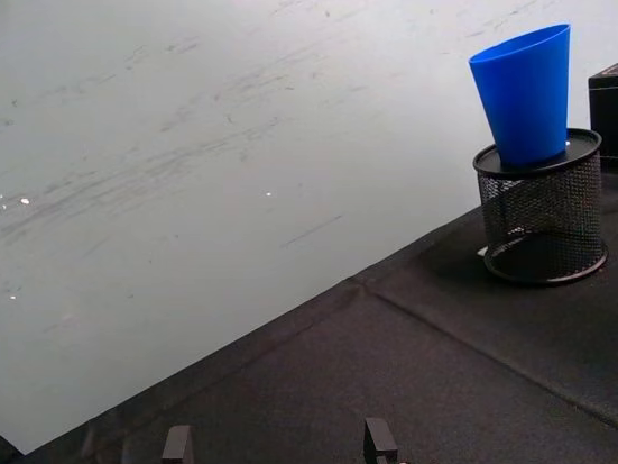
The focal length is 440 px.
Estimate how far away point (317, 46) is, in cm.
65.6
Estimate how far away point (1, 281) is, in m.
0.627
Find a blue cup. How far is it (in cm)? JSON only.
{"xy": [529, 90], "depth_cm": 29.9}
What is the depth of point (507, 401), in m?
0.271
